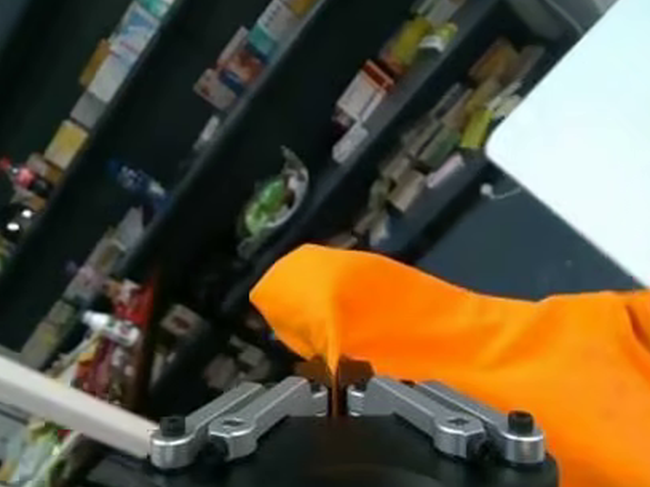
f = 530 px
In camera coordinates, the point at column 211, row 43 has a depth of 5 ft.
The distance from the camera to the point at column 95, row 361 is 5 ft.
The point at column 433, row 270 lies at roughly 6 ft from the camera.
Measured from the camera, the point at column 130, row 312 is 5 ft away.
